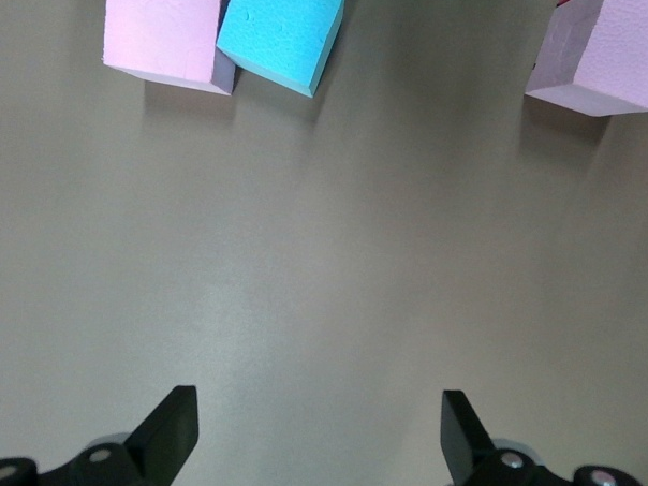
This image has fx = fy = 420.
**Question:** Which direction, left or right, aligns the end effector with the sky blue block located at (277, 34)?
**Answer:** left

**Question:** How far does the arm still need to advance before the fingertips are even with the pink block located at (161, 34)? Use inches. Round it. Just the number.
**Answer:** 4

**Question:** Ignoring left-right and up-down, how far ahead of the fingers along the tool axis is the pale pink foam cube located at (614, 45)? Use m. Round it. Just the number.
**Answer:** 0.10

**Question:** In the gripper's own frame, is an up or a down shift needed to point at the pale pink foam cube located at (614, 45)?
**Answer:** up

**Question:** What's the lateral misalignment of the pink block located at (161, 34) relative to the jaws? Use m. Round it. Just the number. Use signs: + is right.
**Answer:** -0.10

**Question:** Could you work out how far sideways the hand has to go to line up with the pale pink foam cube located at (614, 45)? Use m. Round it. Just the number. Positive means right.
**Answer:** +0.17

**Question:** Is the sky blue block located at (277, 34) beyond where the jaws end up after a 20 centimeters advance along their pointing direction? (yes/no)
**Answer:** no

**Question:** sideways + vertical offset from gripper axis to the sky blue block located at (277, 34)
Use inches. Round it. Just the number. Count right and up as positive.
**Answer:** (-1, +7)

